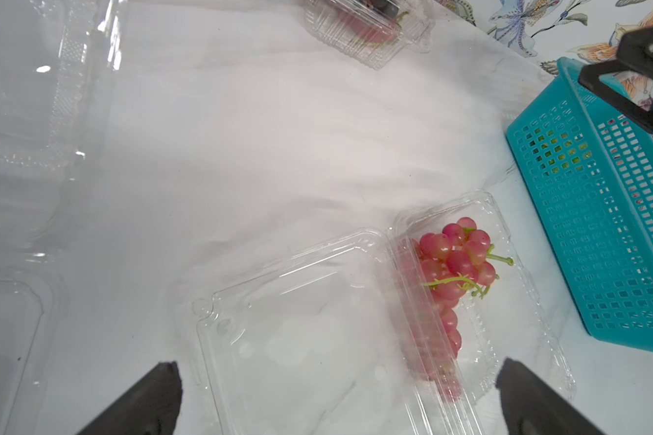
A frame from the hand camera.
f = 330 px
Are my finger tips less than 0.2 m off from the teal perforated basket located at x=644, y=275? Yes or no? no
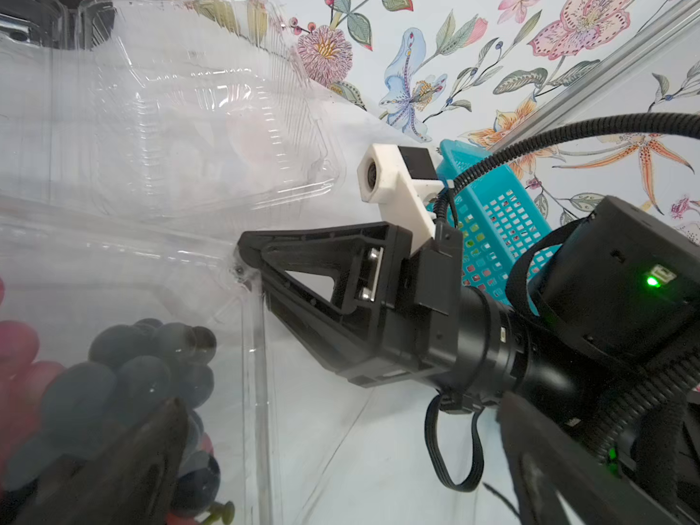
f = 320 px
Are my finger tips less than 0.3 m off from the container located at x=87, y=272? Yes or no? yes
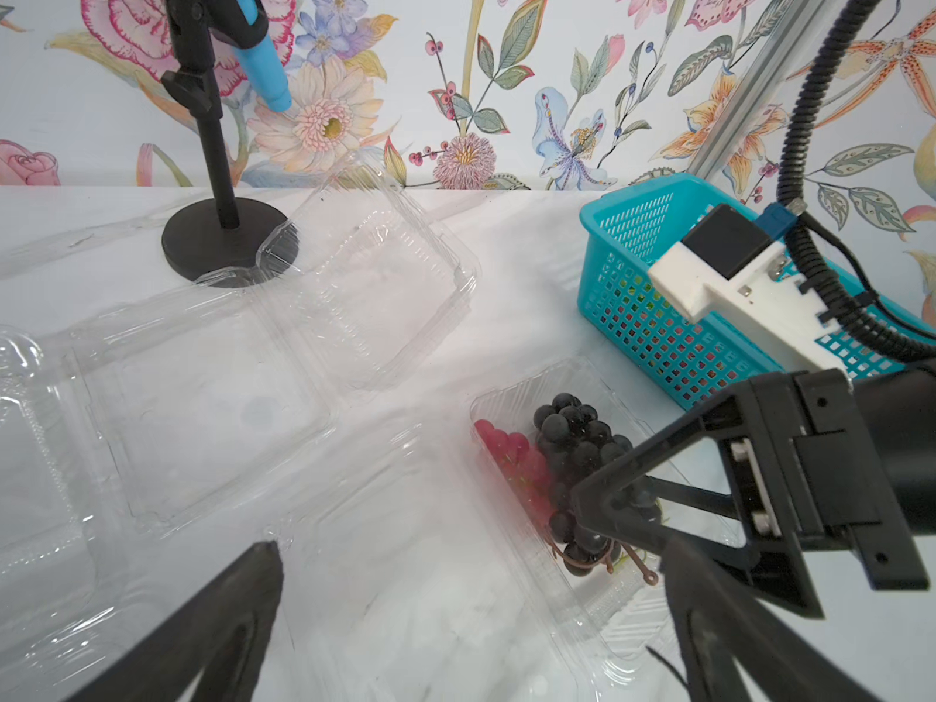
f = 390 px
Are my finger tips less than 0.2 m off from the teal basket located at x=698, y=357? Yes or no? no
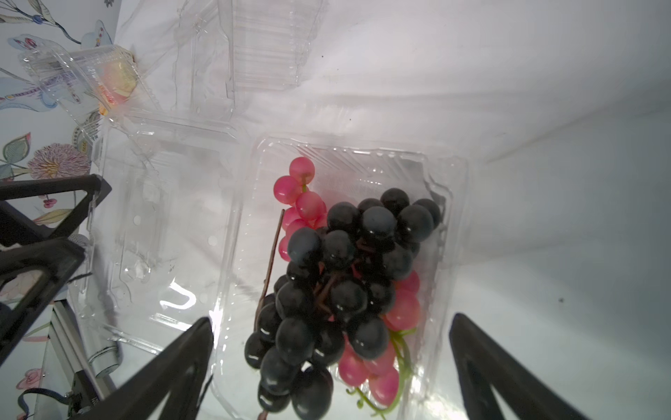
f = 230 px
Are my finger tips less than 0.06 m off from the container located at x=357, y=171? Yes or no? no
